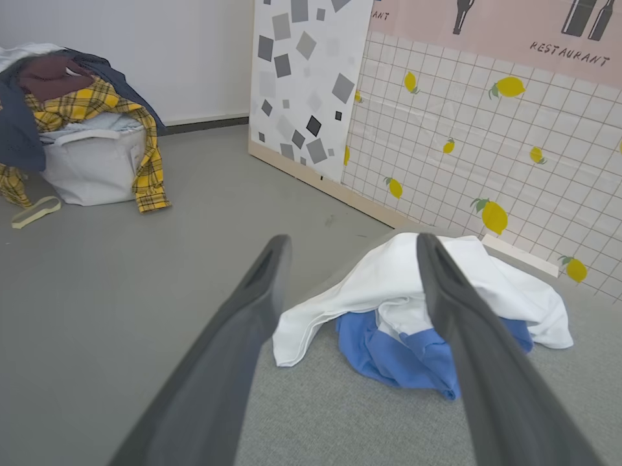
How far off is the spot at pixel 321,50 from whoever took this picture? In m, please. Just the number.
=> 1.072
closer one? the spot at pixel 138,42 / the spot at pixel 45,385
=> spot at pixel 45,385
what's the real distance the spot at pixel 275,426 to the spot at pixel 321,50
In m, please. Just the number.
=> 1.136
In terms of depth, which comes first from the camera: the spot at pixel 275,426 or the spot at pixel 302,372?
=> spot at pixel 275,426
